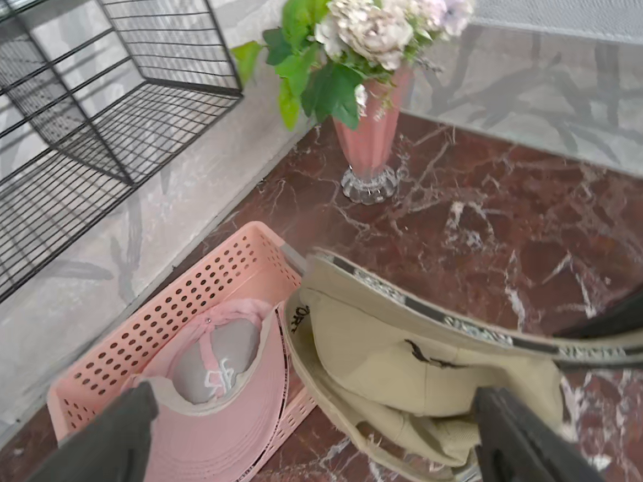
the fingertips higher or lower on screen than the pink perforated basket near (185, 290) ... lower
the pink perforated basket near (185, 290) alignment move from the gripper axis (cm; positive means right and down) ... (-16, 23)
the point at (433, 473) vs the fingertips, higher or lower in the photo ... lower
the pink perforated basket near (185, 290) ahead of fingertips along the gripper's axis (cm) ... 31
